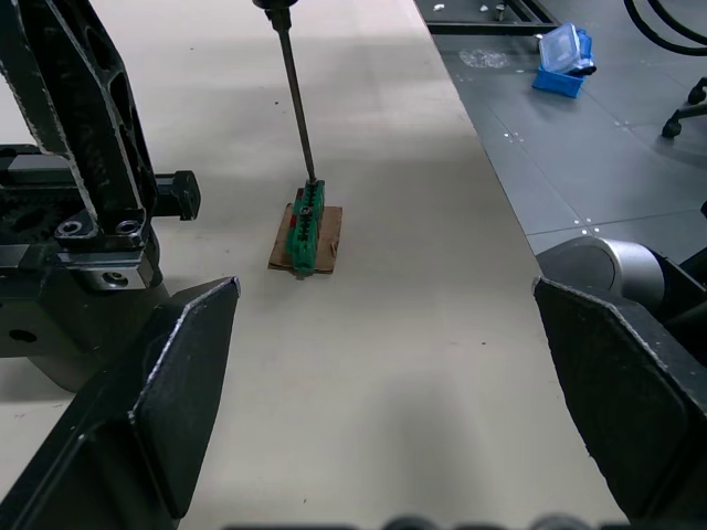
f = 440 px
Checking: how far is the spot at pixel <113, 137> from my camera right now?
approximately 3.6 inches
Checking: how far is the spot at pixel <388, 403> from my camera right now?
approximately 5.7 inches
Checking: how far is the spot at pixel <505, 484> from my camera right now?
approximately 5.0 inches
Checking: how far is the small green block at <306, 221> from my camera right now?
approximately 7.2 inches
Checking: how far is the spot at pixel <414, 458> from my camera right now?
approximately 5.2 inches
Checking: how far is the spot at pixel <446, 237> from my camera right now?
approximately 7.6 inches
